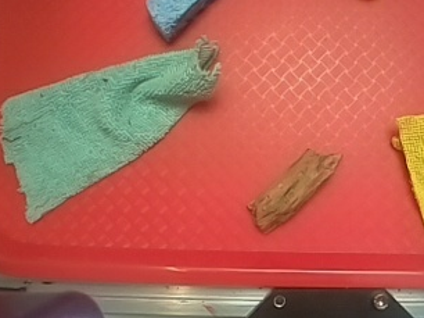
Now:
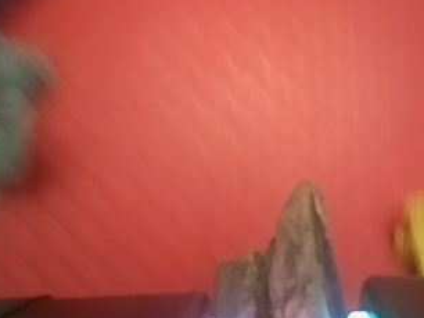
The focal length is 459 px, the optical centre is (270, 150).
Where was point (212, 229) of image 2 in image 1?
[296, 134]
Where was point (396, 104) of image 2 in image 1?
[395, 75]
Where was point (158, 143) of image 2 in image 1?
[271, 90]
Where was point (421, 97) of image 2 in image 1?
[408, 72]
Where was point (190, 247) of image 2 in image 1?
[285, 142]
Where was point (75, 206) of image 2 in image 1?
[228, 119]
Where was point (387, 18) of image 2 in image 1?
[392, 30]
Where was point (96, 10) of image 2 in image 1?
[241, 22]
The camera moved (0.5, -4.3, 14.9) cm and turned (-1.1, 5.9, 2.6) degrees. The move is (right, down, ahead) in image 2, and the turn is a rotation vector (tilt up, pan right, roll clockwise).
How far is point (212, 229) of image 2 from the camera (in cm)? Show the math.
In image 1: (296, 134)
Lens distortion: small
With the camera's turn undone = (296, 134) rotated by (1.1, -5.9, -2.6) degrees = (248, 125)
Shift in y = 125 - 229 = -104 px
Pixels from centre = 125 - 150 = -25 px
Depth = (focal length * move down - pixels from centre * move ahead) / shift = (459 * (-4.3) - (-25) * 14.9) / (-104) = (-1973.7 - (-372.5)) / (-104) = -1601.2 / (-104) = 15.4 cm
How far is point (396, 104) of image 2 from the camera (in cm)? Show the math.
In image 1: (395, 75)
Lens distortion: small
With the camera's turn undone = (395, 75) rotated by (1.1, -5.9, -2.6) degrees = (342, 63)
Shift in x = 342 - 396 = -54 px
Pixels from centre = 342 - 270 = 72 px
Depth = (focal length * move right - pixels from centre * move ahead) / shift = (459 * 0.5 - 72 * 14.9) / (-54) = (229.5 - 1072.8) / (-54) = -843.3 / (-54) = 15.6 cm
